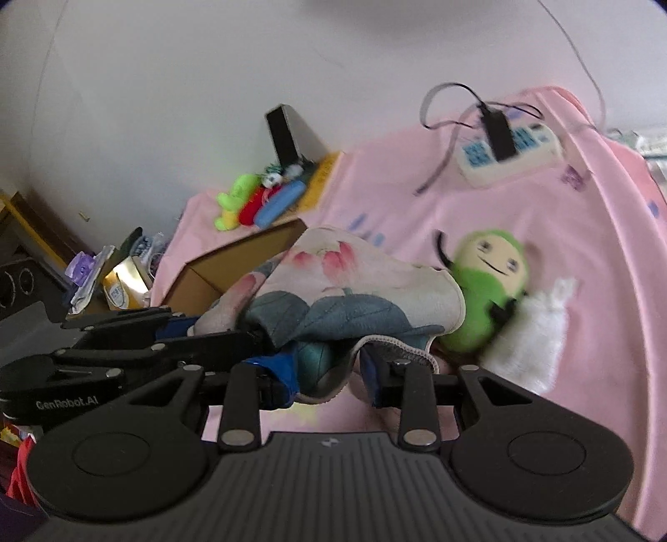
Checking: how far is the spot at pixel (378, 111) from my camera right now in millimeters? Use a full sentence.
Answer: In this image, the depth of the spot at pixel (378, 111) is roughly 683 millimeters.
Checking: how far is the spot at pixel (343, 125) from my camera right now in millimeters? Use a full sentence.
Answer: In this image, the depth of the spot at pixel (343, 125) is roughly 740 millimeters.
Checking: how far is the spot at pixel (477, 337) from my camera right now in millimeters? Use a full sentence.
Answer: In this image, the depth of the spot at pixel (477, 337) is roughly 235 millimeters.
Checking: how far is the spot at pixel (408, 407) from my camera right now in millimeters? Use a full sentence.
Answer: In this image, the depth of the spot at pixel (408, 407) is roughly 69 millimeters.
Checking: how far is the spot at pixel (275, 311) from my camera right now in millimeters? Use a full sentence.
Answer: In this image, the depth of the spot at pixel (275, 311) is roughly 143 millimeters.
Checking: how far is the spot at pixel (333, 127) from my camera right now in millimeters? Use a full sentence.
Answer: In this image, the depth of the spot at pixel (333, 127) is roughly 752 millimeters.
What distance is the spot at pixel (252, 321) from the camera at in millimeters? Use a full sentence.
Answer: From where the picture was taken, the spot at pixel (252, 321) is about 146 millimeters away.
